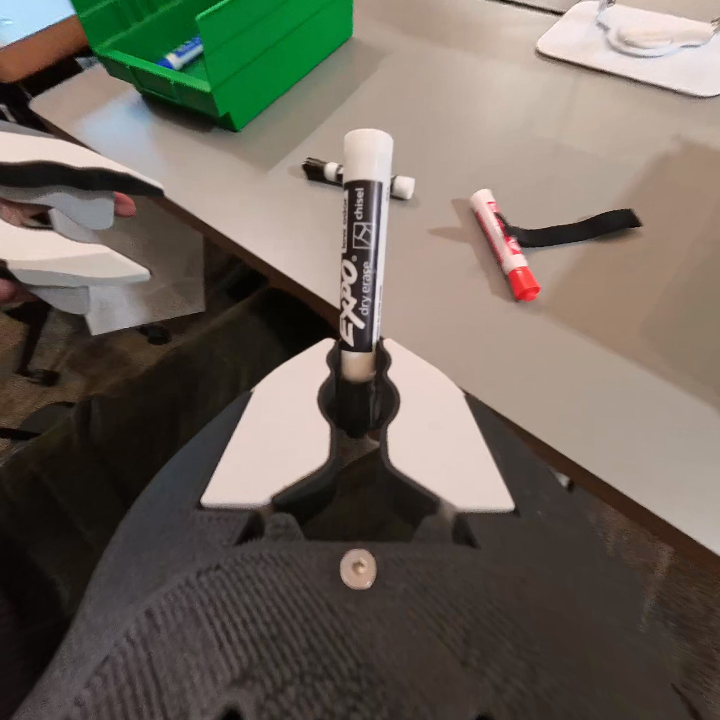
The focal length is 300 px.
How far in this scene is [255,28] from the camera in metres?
0.323

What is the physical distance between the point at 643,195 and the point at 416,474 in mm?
394

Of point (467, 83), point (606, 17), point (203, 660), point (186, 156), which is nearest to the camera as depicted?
point (203, 660)

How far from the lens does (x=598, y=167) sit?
31.5cm

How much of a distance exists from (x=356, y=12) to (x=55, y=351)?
1353 millimetres

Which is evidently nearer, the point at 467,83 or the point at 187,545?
the point at 187,545

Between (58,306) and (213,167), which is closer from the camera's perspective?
(58,306)

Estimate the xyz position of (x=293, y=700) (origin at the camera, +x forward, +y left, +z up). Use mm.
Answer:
(38, 8, -43)

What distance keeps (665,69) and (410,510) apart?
60.9 centimetres

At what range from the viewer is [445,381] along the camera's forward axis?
10.2cm

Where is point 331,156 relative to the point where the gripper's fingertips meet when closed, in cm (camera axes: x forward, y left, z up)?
(20.0, 3.2, 22.6)

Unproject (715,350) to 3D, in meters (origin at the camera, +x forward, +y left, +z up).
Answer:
(0.229, -0.270, 0.007)

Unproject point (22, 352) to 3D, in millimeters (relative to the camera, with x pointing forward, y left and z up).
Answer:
(959, 1071, 23)

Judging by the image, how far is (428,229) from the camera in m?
0.294

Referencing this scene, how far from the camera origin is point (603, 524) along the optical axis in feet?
2.579

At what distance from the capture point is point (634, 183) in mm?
302

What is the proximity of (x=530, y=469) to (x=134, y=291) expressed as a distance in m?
0.954

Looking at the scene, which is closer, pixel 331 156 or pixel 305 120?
pixel 331 156

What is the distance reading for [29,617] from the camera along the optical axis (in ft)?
0.719

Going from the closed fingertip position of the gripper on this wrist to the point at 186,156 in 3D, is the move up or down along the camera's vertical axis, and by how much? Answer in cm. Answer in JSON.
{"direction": "up", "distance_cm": 23.4}

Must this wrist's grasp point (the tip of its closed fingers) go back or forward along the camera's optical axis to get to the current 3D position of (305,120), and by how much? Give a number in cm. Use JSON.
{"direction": "forward", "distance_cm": 23.0}

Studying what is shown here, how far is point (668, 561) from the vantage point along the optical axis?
2.449 feet

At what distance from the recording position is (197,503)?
6.4cm

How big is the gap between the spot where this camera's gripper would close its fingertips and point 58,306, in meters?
0.194

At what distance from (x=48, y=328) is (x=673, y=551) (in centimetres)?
206.4

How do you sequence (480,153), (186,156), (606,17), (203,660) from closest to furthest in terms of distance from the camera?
(203,660), (480,153), (186,156), (606,17)

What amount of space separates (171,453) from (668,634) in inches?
43.86
